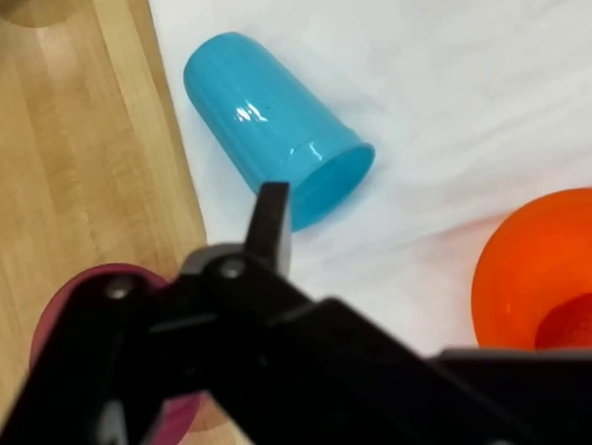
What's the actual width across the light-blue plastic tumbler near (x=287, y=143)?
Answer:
6.2 cm
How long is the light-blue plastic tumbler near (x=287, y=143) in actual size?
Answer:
13.1 cm
